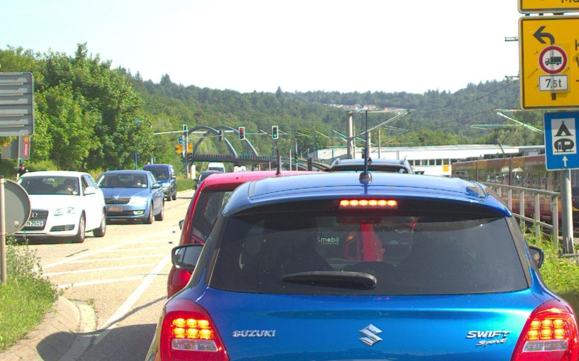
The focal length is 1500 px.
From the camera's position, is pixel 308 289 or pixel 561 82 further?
pixel 561 82

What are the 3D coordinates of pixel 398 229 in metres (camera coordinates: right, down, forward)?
(0.39, 0.18, 5.38)

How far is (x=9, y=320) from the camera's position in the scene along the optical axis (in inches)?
489

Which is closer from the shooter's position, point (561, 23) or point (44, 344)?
point (44, 344)

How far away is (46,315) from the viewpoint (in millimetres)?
13062

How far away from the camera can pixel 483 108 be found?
759 inches

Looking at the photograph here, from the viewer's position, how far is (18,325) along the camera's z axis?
12.2 metres

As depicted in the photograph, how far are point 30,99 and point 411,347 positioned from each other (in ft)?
185

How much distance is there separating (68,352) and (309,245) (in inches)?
271

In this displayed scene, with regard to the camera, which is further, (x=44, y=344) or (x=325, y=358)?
(x=44, y=344)

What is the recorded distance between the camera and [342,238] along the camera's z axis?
5.46 m

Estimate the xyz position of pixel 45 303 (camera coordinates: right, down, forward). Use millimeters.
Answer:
(-2278, 1145, 14036)

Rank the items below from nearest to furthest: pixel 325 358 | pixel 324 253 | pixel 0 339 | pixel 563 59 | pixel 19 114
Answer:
1. pixel 325 358
2. pixel 324 253
3. pixel 0 339
4. pixel 563 59
5. pixel 19 114

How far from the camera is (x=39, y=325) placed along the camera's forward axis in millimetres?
12347

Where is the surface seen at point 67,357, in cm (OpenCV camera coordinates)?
(-174, 137, 1174)

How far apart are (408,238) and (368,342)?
0.43 meters

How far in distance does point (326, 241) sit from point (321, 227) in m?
0.48

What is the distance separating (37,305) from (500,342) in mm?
8724

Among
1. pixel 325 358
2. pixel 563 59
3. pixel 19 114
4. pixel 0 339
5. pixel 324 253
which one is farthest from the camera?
pixel 19 114

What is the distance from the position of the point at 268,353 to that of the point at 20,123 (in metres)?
56.3

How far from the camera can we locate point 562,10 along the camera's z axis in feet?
62.9

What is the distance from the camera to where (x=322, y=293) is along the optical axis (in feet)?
18.0

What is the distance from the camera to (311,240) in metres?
5.39
